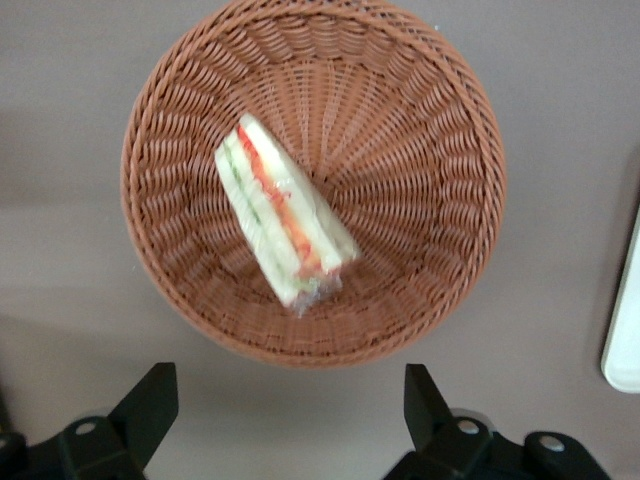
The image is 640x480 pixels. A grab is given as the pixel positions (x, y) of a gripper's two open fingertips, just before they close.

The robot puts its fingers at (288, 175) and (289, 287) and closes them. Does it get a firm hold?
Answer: No

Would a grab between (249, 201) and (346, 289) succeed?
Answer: No

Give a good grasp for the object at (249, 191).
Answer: [[248, 269], [332, 195]]

